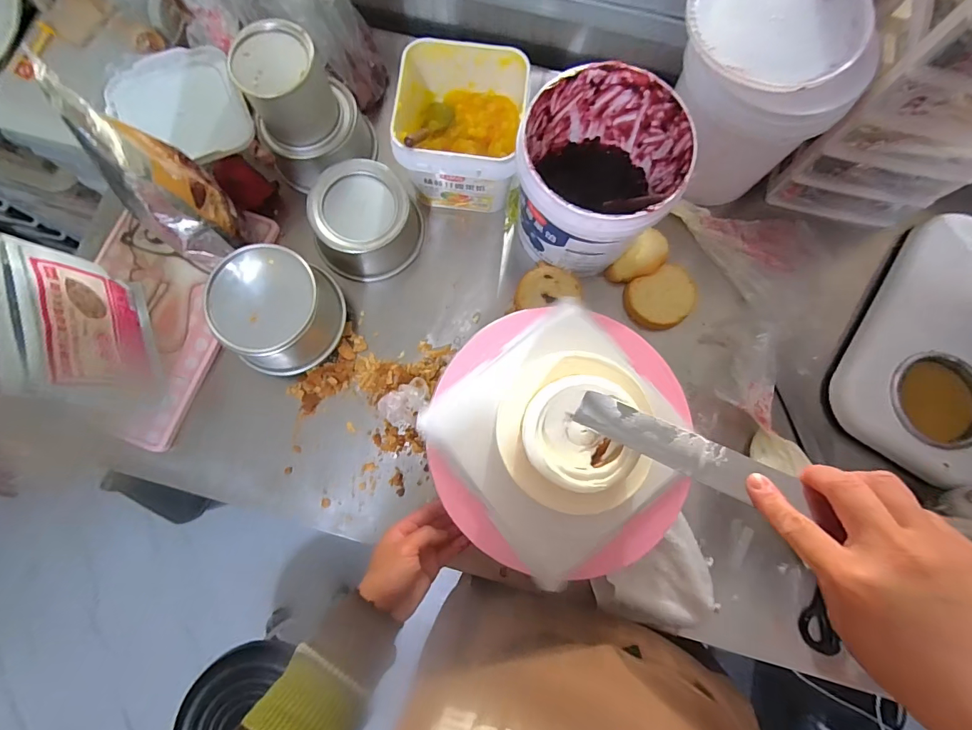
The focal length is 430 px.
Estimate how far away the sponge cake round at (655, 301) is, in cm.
62.7
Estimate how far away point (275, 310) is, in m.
0.51
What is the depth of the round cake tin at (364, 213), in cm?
62.9
